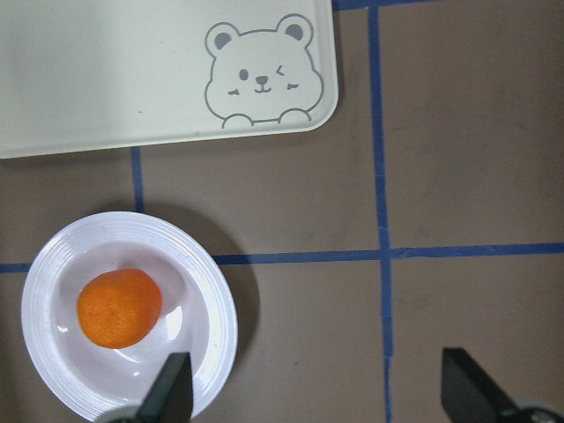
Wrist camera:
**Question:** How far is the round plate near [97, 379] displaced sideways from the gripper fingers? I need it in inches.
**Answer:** left: 8.1

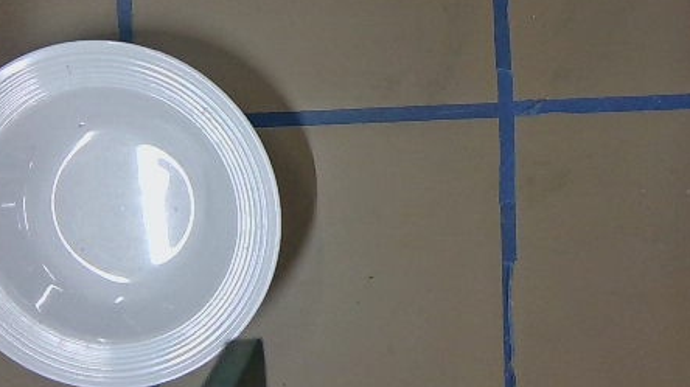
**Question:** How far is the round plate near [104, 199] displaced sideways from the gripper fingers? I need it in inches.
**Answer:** left: 8.9

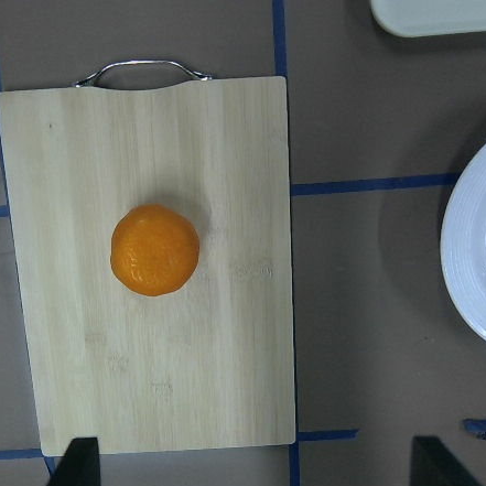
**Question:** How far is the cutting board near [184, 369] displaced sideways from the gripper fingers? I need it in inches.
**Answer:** left: 1.6

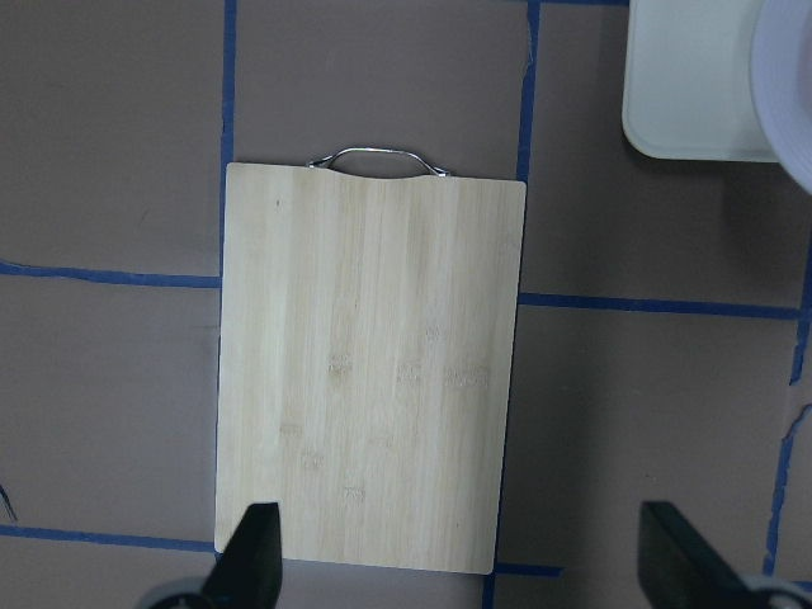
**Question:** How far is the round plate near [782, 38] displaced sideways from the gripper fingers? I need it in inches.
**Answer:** right: 8.8

